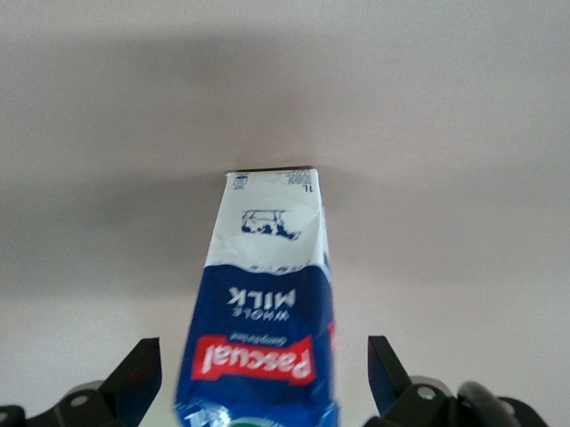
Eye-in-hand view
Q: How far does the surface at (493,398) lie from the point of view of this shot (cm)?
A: 9.9 cm
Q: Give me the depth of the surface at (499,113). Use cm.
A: 26.9 cm
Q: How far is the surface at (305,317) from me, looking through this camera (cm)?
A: 16.4 cm
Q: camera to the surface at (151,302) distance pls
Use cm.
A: 36.4 cm
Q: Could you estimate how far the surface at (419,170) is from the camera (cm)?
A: 29.2 cm
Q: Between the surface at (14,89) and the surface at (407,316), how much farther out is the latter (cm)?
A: 12.6 cm
